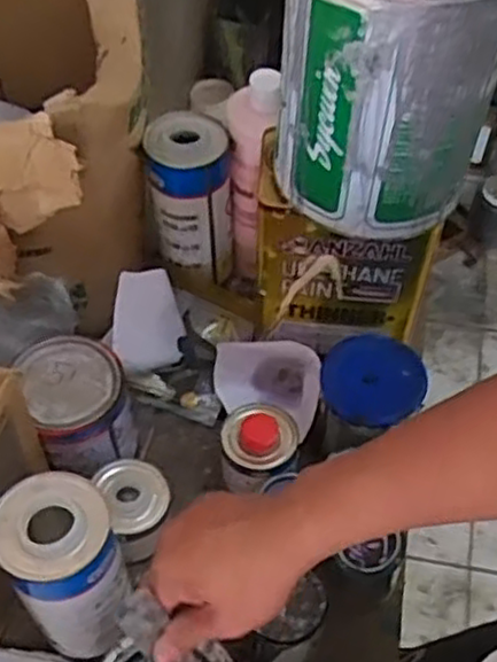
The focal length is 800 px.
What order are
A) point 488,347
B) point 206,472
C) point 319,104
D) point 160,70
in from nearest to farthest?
point 319,104, point 206,472, point 160,70, point 488,347

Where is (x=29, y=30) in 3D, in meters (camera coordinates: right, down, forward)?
(-0.235, -0.322, 0.922)

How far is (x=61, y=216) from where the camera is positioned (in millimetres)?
755

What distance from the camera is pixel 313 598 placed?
2.035ft

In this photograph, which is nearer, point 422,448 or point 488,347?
point 422,448

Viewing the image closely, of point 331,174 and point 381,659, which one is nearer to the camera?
point 331,174

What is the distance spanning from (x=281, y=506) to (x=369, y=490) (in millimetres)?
52

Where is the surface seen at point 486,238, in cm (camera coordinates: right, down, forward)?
(60.2, -23.1, 201.0)

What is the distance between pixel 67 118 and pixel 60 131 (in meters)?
0.012

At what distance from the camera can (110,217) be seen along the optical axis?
2.636 ft

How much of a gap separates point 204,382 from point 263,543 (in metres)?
0.429

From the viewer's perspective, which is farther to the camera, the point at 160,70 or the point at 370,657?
the point at 160,70

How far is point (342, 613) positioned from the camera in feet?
2.320

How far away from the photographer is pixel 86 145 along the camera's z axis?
0.723 meters

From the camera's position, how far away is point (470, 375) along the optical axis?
1746 mm

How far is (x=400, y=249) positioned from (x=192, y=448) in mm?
295

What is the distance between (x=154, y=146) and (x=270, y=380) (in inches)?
10.37

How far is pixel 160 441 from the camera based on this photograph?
81.9cm

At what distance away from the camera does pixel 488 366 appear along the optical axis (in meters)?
1.770

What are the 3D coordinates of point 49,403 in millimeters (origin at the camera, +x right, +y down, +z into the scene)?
(-172, 65, 704)

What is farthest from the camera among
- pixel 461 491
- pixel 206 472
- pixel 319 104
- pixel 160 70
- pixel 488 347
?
pixel 488 347

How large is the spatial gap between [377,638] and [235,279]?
1.479 feet

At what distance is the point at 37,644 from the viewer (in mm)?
697
